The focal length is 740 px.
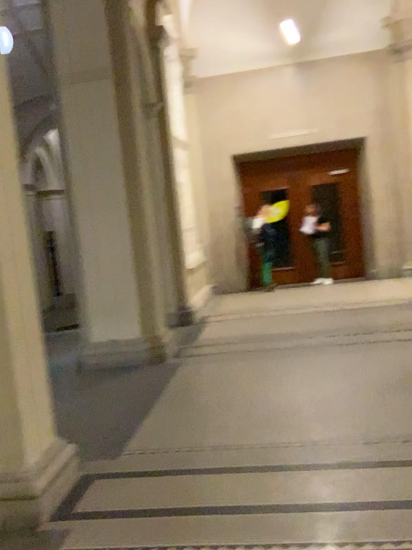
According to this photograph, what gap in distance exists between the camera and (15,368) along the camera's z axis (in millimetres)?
4071

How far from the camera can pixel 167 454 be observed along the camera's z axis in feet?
15.3

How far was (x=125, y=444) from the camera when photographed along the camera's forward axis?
194 inches

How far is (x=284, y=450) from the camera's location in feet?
15.0

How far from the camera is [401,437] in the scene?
15.2ft

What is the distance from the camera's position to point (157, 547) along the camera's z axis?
3380 millimetres
